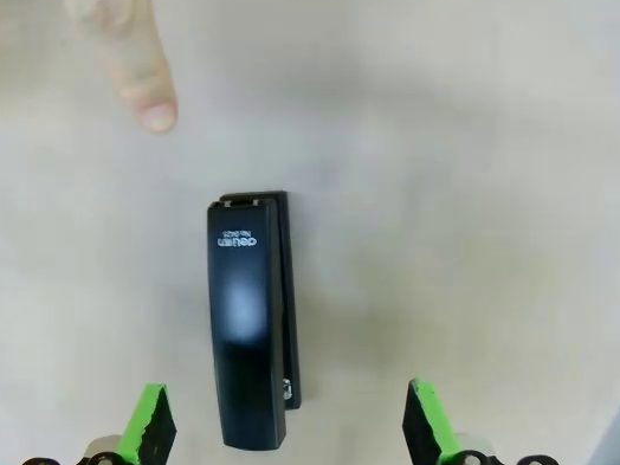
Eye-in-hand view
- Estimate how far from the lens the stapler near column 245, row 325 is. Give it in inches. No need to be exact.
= 7
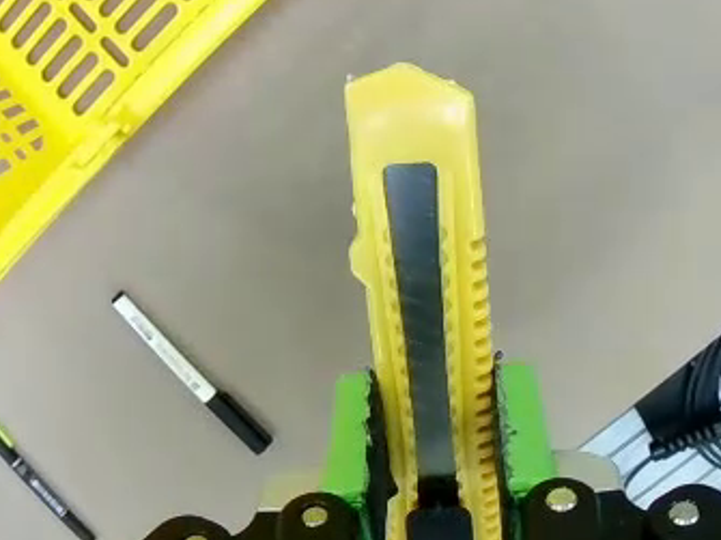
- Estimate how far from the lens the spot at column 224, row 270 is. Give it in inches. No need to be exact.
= 18
